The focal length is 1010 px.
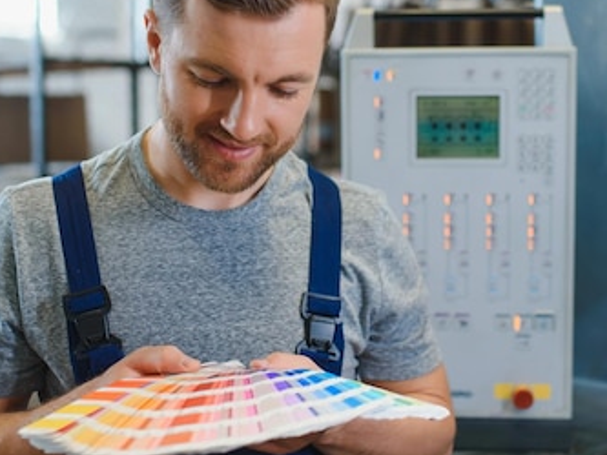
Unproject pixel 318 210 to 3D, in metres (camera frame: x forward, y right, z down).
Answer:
(1.15, 0.02, -0.02)

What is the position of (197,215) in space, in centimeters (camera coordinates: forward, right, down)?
(113, -12, -1)

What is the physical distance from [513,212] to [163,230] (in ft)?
2.20

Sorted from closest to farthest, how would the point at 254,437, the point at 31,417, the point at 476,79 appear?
the point at 254,437
the point at 31,417
the point at 476,79

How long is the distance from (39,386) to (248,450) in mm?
251

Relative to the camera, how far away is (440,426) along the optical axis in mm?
1214

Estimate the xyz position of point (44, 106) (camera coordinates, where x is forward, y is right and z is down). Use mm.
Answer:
(4566, -1144, -537)

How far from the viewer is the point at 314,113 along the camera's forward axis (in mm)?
7574

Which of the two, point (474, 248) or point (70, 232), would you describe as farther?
point (474, 248)

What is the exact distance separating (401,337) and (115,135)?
28.0 feet

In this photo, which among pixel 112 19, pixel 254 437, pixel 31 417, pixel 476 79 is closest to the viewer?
pixel 254 437

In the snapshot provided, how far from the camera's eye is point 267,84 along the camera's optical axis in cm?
104

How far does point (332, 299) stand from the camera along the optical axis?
112 centimetres

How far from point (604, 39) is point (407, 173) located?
52cm

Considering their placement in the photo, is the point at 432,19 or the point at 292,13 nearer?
the point at 292,13

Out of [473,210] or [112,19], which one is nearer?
[473,210]

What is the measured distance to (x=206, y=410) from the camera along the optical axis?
0.88 meters

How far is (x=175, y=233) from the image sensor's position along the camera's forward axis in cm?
112

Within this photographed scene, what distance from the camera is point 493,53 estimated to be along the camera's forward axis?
157 cm

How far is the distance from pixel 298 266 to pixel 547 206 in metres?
0.58

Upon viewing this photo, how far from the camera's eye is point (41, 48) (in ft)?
14.2

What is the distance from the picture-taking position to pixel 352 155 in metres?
1.63

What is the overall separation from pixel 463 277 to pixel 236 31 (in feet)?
2.40
